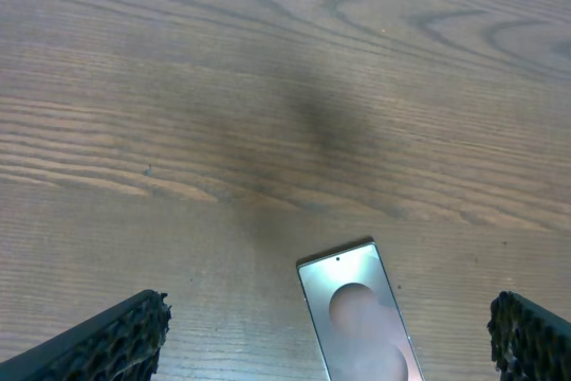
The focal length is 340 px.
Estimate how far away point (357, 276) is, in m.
0.305
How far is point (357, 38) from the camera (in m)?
0.397
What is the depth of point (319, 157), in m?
0.344
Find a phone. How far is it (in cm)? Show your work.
Location: (358, 324)
Endpoints: (317, 335), (397, 308)
Size in the image = sqrt((397 - 317)^2 + (335 - 308)^2) = 84 px
Real size: about 7.3 cm
Depth = focal length * real size / size in the image = 340 * 7.3 / 84 = 29.5 cm
